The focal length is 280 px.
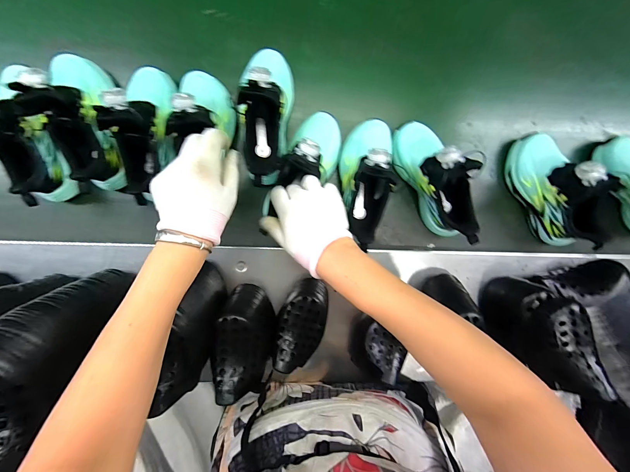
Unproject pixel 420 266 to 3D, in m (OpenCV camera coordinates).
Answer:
(0.197, 0.057, 0.529)

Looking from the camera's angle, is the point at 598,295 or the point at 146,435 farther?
the point at 146,435

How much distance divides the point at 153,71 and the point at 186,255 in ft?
1.072

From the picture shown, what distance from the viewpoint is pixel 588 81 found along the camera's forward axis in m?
0.475

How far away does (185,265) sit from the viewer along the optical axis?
0.919 feet

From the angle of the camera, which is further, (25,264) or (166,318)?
(25,264)

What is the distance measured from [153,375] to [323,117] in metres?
0.400

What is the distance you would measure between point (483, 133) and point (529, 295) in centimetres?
28.6

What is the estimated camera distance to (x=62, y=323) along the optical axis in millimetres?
329

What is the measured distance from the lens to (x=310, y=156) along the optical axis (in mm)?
367

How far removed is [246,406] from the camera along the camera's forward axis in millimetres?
448

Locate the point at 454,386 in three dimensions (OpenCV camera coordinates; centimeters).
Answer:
(12.5, 13.6, 25.5)

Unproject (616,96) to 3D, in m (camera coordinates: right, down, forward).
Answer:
(0.514, -0.237, 0.482)

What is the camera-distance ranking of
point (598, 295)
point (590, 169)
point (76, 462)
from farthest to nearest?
point (598, 295)
point (590, 169)
point (76, 462)

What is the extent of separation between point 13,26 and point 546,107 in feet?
2.874

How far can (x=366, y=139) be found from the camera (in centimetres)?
43.9

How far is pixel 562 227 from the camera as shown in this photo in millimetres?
452

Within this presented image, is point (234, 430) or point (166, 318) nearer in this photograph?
point (166, 318)

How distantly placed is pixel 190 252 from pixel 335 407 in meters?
0.273

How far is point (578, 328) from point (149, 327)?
0.529 metres

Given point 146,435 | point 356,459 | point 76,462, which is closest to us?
point 76,462

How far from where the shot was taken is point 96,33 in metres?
0.457

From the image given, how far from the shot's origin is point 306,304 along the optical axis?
414 mm
